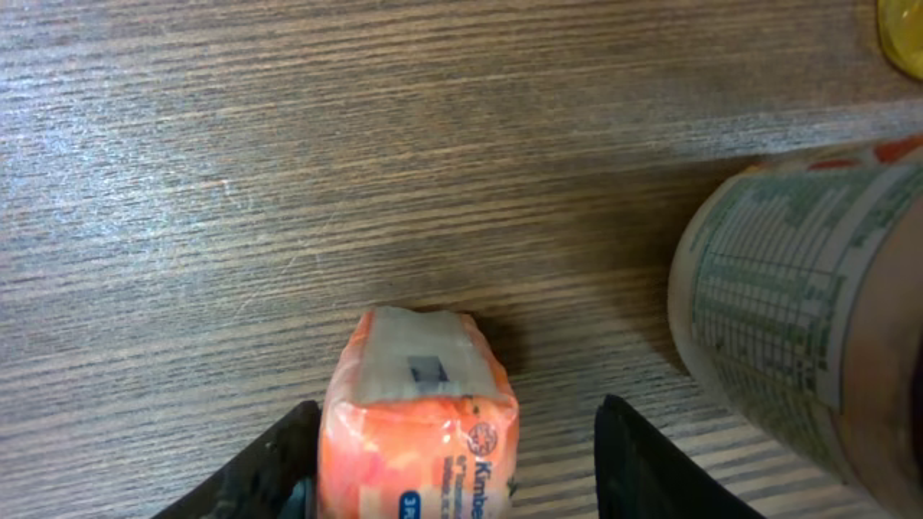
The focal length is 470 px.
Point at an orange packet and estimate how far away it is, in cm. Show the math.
Location: (421, 405)
Edges: (323, 413), (517, 413)
Apparent size = 517 − 323 = 194 px
Physical size ≈ 2.9 cm
Distance from the camera = focal length × physical size ÷ apparent size = 470 × 2.9 ÷ 194 = 7.0 cm
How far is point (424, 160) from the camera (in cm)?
10.7
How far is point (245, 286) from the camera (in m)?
0.106
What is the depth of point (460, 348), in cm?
8.9
